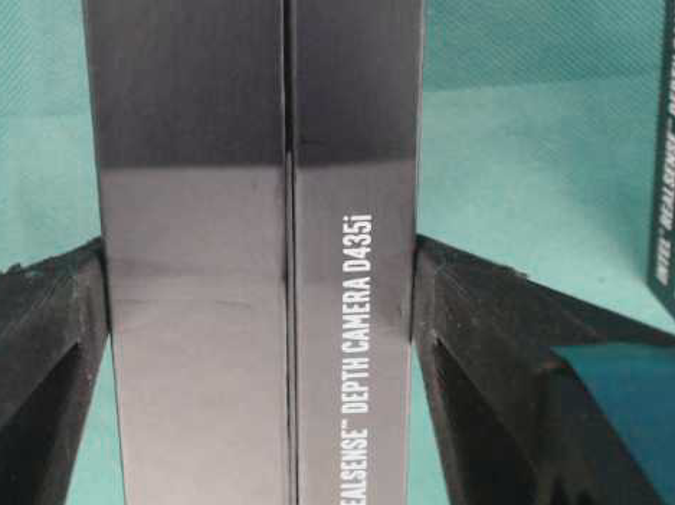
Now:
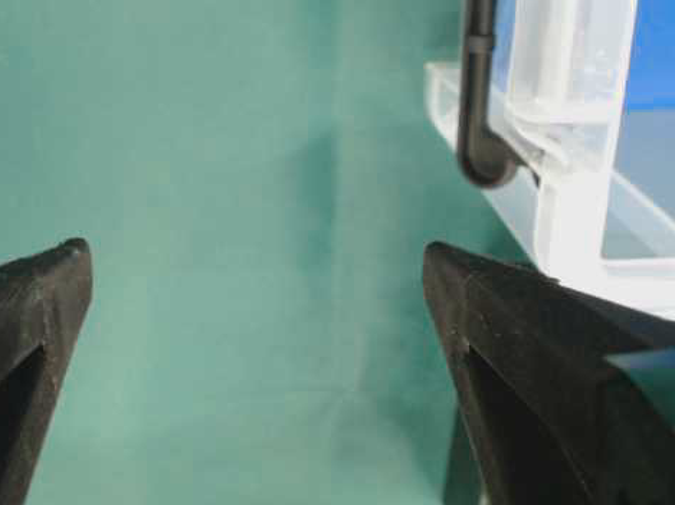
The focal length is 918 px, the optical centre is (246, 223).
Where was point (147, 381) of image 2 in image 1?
out of view
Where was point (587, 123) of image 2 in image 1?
out of view
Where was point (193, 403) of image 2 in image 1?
out of view
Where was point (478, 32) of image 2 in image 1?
out of view
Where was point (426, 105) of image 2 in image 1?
out of view
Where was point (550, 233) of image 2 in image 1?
out of view
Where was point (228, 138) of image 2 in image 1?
out of view
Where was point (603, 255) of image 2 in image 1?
out of view
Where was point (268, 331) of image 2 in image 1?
out of view
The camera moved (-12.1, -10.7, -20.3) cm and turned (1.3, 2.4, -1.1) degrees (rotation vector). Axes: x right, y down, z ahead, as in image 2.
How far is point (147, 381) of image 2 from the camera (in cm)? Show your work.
Match in image 1: out of view, so can't triangulate
Estimated depth ≈ 44.0 cm
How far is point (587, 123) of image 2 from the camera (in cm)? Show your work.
Match in image 1: out of view, so can't triangulate
Estimated depth ≈ 23.2 cm
